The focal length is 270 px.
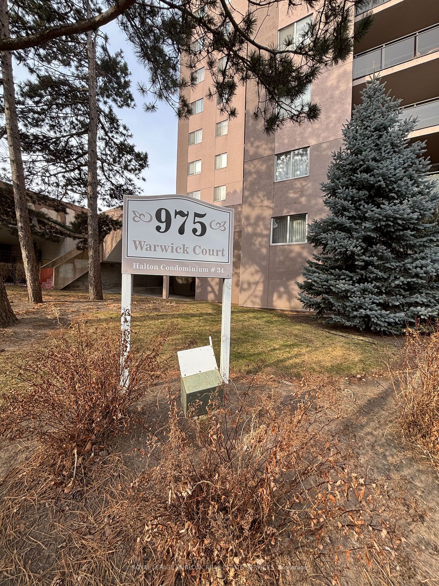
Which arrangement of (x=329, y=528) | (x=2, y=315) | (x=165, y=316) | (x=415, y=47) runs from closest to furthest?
(x=329, y=528)
(x=2, y=315)
(x=165, y=316)
(x=415, y=47)

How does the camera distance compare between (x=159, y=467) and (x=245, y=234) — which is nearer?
(x=159, y=467)

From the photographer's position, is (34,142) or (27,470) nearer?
(27,470)

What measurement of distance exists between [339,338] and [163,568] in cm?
577

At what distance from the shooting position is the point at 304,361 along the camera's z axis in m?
4.52

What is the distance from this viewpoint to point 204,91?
15539 millimetres

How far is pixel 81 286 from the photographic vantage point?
18.5m

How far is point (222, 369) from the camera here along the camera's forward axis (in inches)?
135

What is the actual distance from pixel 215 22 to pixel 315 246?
585 centimetres

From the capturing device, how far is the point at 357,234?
6.73 metres

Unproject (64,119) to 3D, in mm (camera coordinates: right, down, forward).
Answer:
(-5851, -6554, 10109)

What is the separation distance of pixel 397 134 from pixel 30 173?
12.3 m

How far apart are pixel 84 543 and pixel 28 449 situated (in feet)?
3.42

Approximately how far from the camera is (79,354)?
7.19 ft

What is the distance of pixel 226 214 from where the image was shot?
333 cm

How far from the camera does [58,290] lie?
1472cm

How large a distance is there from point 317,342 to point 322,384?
3.71 meters

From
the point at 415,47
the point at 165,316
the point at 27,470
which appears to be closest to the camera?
the point at 27,470

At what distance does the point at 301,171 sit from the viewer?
446 inches

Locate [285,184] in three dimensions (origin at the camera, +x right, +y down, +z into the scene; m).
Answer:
(2.88, -4.72, 11.70)

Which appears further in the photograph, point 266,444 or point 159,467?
point 266,444

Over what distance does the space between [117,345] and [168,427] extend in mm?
868

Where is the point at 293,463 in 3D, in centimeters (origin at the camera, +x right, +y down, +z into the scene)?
(39, 90, 141)
